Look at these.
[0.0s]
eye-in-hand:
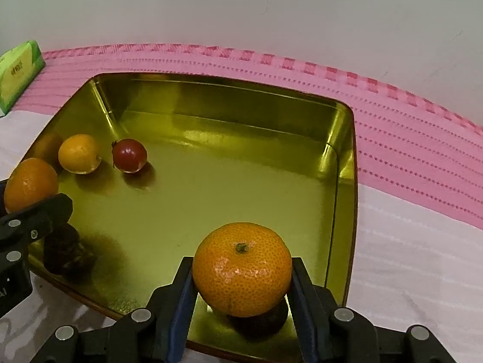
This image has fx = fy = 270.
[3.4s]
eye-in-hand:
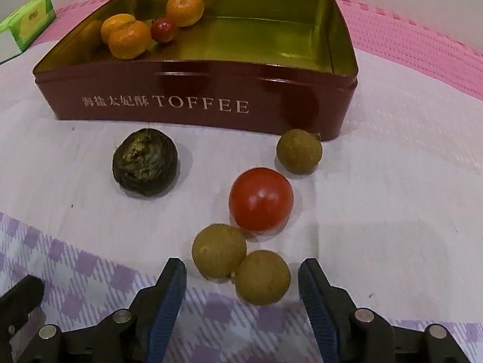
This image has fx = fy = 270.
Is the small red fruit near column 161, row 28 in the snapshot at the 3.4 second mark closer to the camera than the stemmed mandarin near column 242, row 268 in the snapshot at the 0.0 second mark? No
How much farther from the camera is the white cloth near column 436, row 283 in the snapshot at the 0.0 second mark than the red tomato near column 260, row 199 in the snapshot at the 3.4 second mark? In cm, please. 3.6
